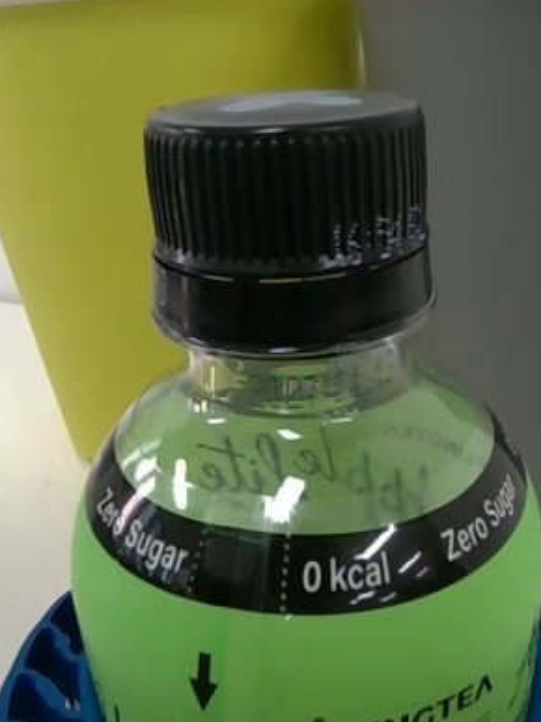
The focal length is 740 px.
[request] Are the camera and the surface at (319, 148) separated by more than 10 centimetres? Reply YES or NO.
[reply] NO
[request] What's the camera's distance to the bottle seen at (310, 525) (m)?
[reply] 0.085 metres
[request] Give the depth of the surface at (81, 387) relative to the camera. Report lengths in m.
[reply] 0.354 metres
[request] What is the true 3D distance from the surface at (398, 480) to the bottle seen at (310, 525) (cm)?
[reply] 1.2 centimetres
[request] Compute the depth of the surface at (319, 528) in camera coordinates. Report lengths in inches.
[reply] 3.3 inches
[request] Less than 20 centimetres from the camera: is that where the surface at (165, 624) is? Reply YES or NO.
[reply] YES
